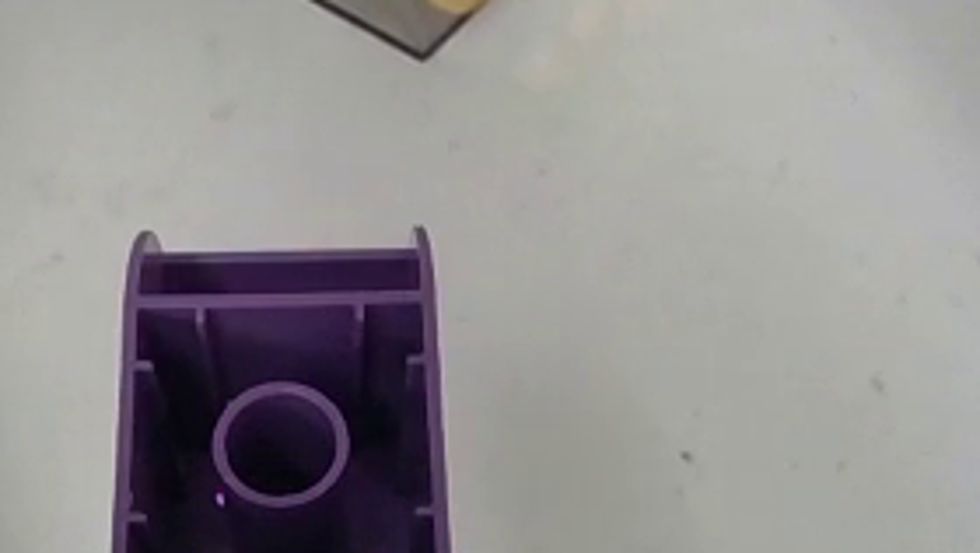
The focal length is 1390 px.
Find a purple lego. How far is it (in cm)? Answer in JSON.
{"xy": [278, 540], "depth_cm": 14.1}
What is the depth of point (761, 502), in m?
0.337
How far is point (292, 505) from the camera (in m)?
0.135
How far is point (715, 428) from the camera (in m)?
0.345
